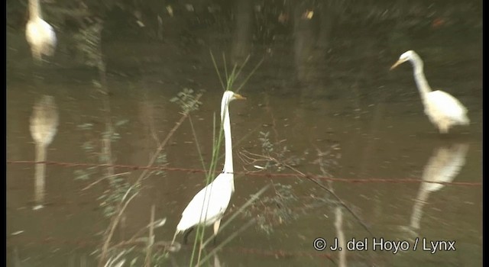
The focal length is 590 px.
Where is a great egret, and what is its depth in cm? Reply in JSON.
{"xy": [215, 190], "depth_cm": 325.4}
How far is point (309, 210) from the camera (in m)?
3.578
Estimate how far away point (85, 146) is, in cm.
389.6
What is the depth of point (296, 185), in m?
3.678
